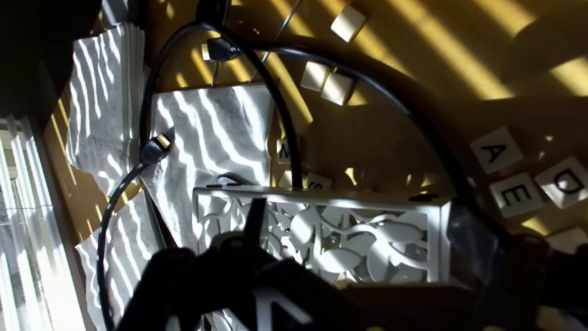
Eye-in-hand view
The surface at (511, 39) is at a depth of 17.9 cm.
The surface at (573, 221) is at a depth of 16.3 cm.
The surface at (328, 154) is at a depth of 24.1 cm.
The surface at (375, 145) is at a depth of 22.1 cm.
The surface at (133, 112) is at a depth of 35.5 cm.
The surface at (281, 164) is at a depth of 26.3 cm.
